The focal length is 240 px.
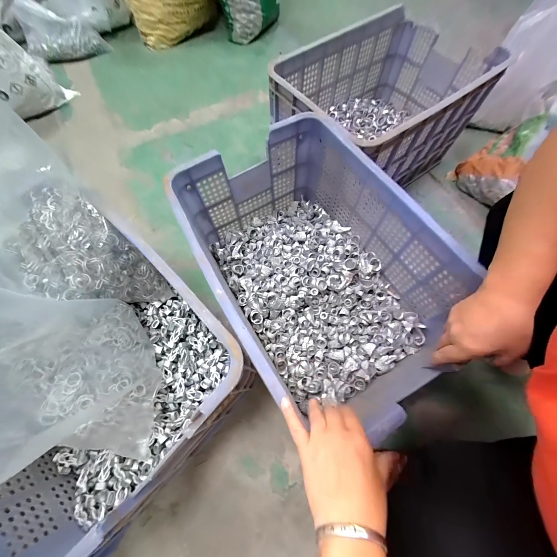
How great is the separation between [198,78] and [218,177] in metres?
0.90

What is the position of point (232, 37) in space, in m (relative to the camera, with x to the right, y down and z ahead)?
(-0.208, -1.093, 1.104)

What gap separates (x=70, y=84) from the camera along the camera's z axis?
1.05 metres

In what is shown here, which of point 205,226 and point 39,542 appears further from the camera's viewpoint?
point 205,226

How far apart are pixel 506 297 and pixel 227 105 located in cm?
106.1

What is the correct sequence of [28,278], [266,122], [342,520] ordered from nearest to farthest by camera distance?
[342,520] < [28,278] < [266,122]

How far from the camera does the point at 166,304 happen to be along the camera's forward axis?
486 mm

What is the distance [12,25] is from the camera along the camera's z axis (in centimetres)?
111.2

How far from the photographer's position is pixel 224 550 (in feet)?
1.48

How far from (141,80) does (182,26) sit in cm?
34.8

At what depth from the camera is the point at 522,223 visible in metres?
0.27

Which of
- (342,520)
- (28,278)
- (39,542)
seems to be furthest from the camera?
(28,278)

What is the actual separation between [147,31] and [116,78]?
304 millimetres

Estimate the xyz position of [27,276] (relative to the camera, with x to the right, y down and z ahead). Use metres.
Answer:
(-0.395, -0.004, 0.384)

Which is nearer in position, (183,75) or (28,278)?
(28,278)

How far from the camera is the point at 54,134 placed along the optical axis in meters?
0.96

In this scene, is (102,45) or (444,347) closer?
(444,347)

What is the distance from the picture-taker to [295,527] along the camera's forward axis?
0.46 m

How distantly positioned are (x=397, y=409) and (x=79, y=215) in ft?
1.80

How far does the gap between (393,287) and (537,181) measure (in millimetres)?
313

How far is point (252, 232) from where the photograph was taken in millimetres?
649

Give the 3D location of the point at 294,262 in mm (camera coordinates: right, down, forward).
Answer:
(36, -37, 562)

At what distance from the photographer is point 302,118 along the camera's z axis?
49.1 centimetres
